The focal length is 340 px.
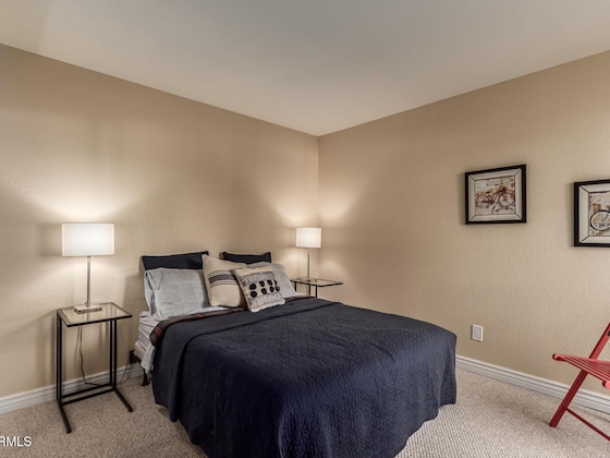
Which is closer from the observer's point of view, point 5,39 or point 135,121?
point 5,39

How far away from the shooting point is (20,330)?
2.34 m

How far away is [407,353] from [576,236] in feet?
5.31

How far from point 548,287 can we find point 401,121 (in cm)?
202

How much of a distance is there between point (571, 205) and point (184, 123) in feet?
10.7

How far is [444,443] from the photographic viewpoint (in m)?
1.98

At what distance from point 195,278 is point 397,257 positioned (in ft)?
6.67

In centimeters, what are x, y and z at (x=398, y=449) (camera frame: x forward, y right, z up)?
(180, 49, -117)

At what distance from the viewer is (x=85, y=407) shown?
233cm

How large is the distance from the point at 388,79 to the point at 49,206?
2.78 metres

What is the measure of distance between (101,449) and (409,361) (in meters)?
1.80

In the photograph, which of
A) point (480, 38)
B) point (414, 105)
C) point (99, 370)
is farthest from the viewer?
point (414, 105)

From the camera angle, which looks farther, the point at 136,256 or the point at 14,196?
the point at 136,256

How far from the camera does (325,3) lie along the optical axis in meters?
1.88

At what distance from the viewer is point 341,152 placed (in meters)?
4.18

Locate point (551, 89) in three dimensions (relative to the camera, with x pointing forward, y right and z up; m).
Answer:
(2.60, 1.89, 1.06)

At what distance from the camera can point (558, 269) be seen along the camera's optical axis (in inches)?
101

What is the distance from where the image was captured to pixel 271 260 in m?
3.85

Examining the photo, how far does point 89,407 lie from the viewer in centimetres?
233

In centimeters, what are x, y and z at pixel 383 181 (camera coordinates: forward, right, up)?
(371, 86, 52)

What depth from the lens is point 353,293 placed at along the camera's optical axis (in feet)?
13.1

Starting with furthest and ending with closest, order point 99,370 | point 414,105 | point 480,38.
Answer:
point 414,105
point 99,370
point 480,38

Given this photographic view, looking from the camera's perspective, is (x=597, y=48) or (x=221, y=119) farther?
(x=221, y=119)
